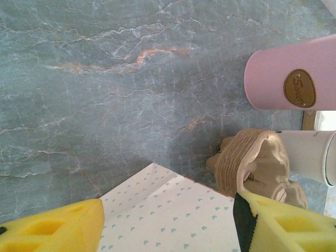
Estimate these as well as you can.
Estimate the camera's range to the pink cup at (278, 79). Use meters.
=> 0.297 m.
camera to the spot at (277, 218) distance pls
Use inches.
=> 2.7 in or so.
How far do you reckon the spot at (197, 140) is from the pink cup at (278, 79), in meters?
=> I'd say 0.147 m.
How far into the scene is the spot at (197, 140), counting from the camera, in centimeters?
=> It's about 29.9 cm away.
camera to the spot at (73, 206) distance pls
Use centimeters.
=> 8.2 cm from the camera.
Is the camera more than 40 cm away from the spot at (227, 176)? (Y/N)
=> N
